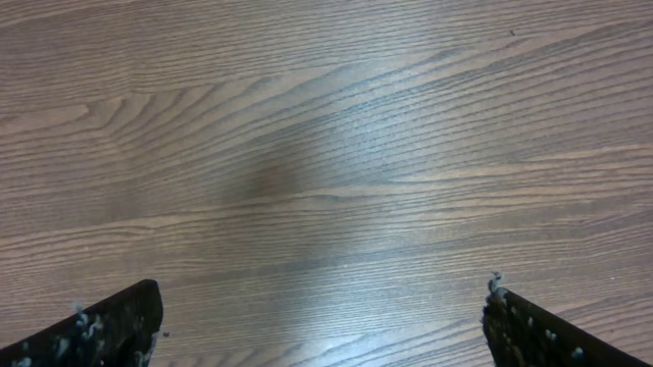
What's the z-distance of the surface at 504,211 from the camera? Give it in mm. About 345 mm.
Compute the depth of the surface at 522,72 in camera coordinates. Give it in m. About 0.329 m.
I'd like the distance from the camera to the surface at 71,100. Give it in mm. About 331 mm.
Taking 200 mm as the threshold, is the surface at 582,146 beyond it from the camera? Yes.
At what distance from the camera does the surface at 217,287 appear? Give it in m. About 0.354 m.
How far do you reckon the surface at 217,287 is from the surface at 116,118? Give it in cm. About 20.3 cm.
